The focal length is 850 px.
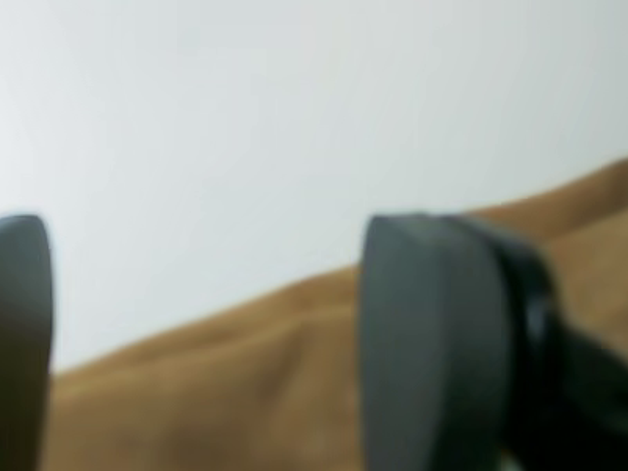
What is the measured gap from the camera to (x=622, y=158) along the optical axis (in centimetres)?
20.5

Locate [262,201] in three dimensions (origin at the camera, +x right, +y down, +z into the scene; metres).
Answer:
(-0.012, -0.007, 0.187)

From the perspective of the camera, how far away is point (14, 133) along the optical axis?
0.180 metres

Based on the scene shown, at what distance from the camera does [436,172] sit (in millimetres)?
196

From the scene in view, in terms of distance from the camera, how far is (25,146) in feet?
0.589

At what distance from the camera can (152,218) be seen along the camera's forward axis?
18.1cm

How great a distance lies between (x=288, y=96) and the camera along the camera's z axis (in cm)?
19.4

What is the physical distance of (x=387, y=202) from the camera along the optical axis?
19.2 centimetres

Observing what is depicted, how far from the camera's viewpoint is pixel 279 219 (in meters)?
0.186

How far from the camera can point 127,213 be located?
0.180 m
